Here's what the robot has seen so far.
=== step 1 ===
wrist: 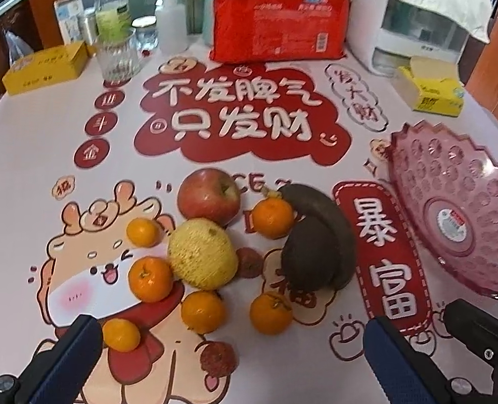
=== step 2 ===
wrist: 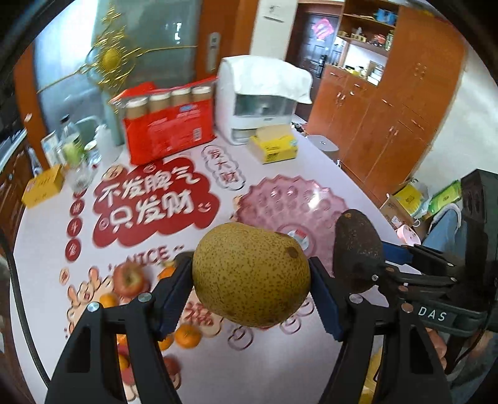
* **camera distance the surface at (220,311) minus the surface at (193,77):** -448 mm
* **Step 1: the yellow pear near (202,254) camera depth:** 248 mm
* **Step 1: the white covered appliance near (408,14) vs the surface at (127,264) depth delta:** 166 mm
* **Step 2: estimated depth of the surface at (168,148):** 508 mm
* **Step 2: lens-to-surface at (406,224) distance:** 1171 mm
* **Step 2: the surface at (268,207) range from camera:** 417 mm
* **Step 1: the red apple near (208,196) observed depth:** 300 mm
